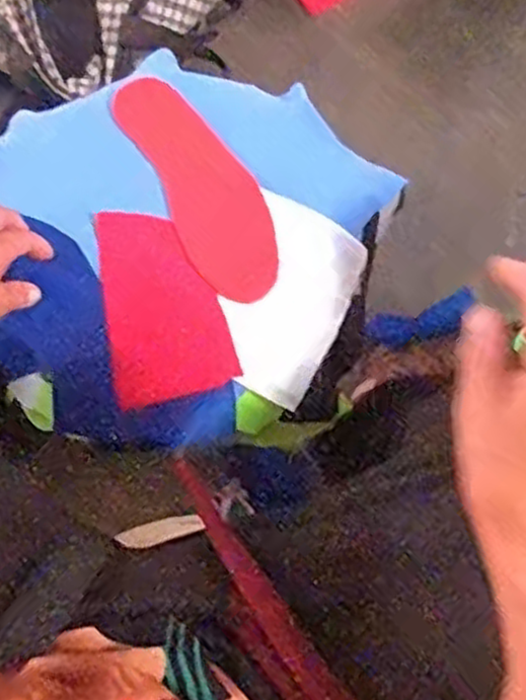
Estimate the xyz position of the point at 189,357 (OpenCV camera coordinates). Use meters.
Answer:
(-0.060, 0.004, 0.612)

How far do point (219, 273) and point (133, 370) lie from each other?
0.344 feet

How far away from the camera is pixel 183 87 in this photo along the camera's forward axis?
0.671 metres

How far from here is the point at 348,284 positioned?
62.9cm

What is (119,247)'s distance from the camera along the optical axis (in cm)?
61.9

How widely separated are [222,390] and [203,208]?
0.150 metres

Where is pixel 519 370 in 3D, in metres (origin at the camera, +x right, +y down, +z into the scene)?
(0.118, 0.008, 0.362)

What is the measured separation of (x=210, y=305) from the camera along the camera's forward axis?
610 millimetres

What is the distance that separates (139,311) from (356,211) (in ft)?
0.669

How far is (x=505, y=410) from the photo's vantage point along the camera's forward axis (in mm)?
362

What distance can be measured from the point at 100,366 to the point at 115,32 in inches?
18.87

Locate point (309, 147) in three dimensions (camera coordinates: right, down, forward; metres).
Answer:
(0.040, -0.177, 0.653)

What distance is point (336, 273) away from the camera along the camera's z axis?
0.627 meters

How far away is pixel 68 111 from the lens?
2.135 ft

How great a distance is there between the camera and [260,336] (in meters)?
0.609

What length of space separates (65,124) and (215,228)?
0.553 ft

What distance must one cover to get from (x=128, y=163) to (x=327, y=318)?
21.2 centimetres

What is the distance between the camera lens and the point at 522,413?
0.358 metres
